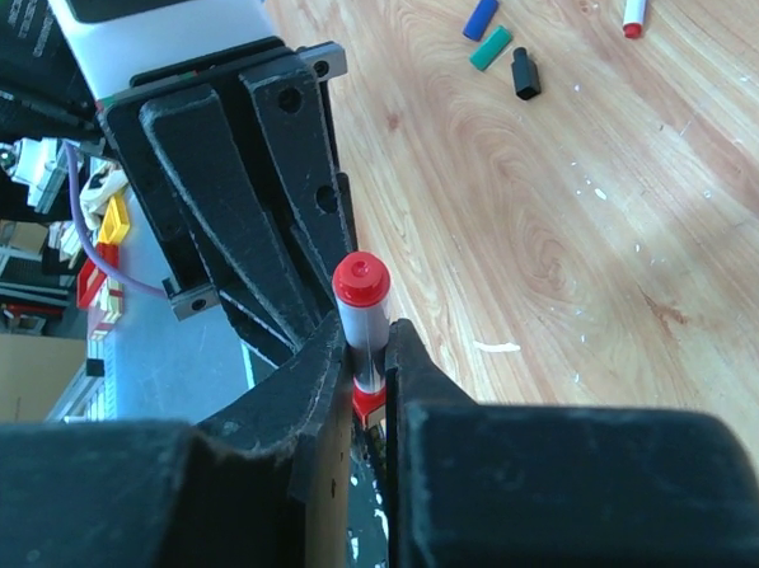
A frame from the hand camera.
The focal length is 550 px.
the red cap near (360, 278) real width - 1.1cm
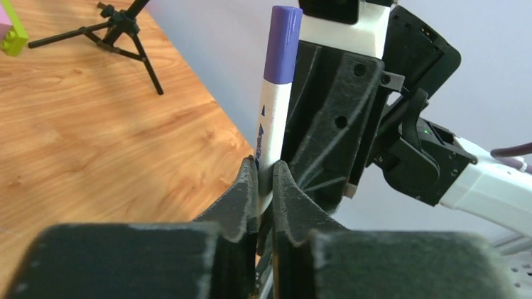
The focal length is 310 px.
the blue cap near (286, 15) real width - 1.2cm
